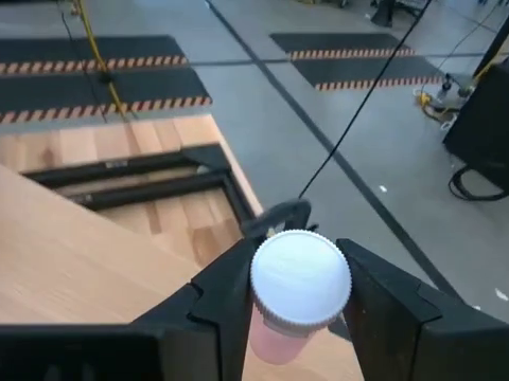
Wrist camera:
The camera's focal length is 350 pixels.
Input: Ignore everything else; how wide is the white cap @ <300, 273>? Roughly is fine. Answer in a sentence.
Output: To grasp the white cap @ <300, 273>, the gripper must open about 3 cm.
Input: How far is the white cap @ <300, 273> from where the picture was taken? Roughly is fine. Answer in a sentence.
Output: From the look of it, the white cap @ <300, 273> is 9 cm from the camera.
